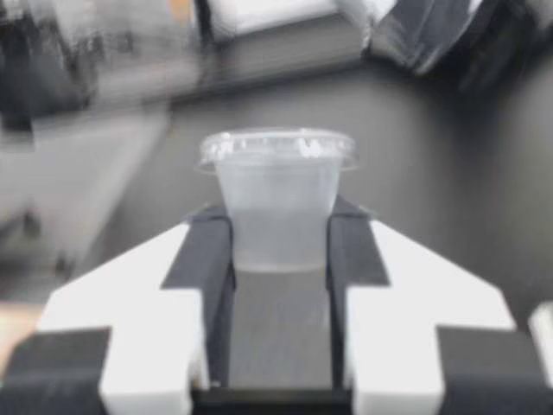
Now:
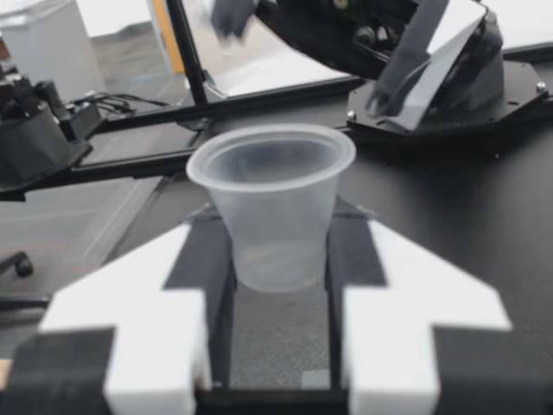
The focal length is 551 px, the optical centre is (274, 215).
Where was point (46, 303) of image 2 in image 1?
[56, 258]
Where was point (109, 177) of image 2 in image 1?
[118, 116]
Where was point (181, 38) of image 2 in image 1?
out of view
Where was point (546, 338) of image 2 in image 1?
out of view
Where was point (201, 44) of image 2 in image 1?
out of view
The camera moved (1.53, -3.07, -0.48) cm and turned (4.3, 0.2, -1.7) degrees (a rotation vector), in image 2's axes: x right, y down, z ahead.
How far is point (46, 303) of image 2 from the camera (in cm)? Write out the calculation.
Same point in image 1: (56, 258)
Lens distortion: small
Corrected for the turn = (56, 258) rotated by (-4.3, -0.2, 1.7) degrees = (50, 293)
Shift in y = 293 - 303 = -10 px
Pixels from centre = 293 - 215 = 78 px
Depth = (focal length * move down - pixels from centre * move ahead) / shift = (551 * (-3.07) - 78 * (-0.48)) / (-10) = (-1691.57 - (-37.44)) / (-10) = -1654.13 / (-10) = 165.4 cm
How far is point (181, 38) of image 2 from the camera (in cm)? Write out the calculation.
Same point in image 1: out of view, so can't triangulate
Depth by eye ~ 76.9 cm
